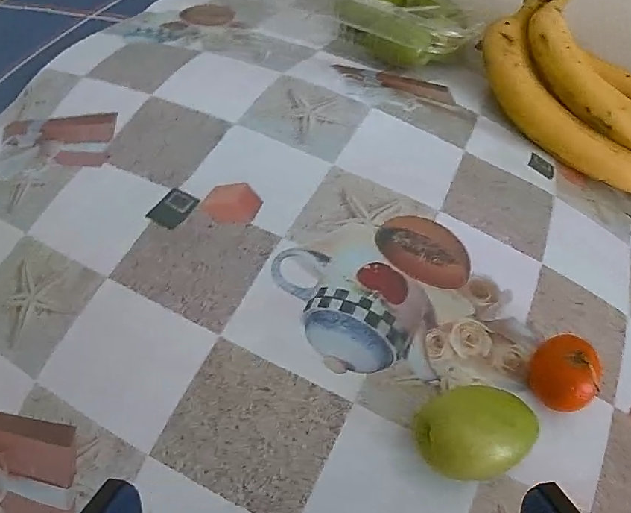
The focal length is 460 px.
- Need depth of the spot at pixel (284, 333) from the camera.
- 0.205 metres.
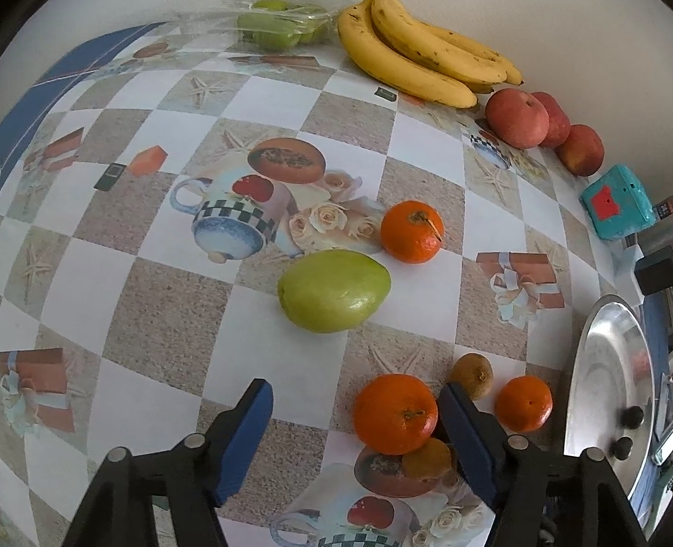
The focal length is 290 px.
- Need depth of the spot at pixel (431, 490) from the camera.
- 0.125 metres.
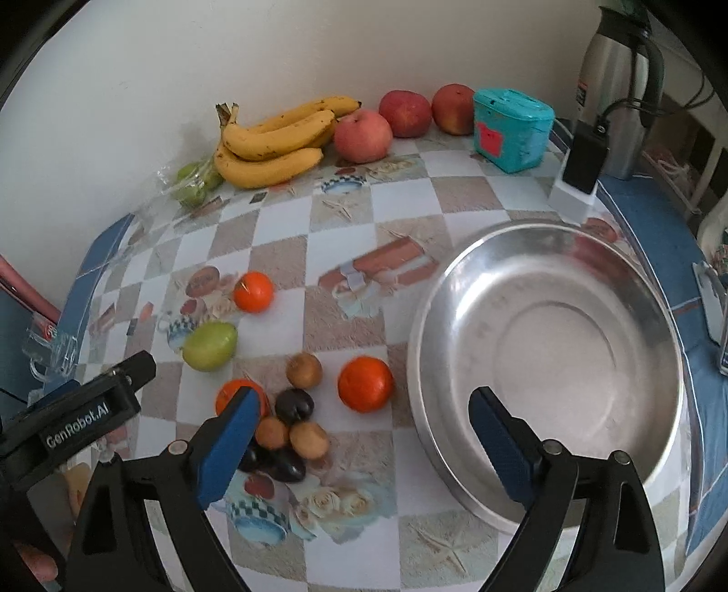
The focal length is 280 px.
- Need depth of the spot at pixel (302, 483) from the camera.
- 0.167 metres.
